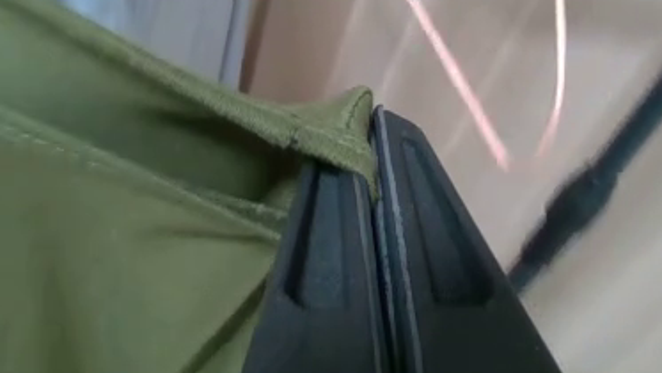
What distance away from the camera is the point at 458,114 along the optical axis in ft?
2.157

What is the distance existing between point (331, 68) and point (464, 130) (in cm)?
17.3

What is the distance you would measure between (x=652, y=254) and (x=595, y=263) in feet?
0.210

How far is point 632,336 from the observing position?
77.1 centimetres

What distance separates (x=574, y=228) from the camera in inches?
16.21

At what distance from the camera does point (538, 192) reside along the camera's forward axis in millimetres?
686

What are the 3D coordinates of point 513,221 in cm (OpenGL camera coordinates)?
(22.9, -4.3, -72.2)

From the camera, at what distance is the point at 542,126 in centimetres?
63.3

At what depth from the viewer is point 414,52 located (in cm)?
62.8

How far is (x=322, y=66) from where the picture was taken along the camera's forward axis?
680 millimetres

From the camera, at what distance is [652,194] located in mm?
638

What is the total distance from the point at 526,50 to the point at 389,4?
0.150m

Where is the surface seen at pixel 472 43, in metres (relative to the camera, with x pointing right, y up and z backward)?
(0.151, 0.151, -0.601)

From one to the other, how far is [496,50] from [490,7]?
4.7cm

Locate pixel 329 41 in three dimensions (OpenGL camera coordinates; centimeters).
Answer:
(-0.1, 16.7, -65.7)

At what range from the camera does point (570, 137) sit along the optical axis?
629 mm

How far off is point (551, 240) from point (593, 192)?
0.179 feet

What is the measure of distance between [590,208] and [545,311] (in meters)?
0.443
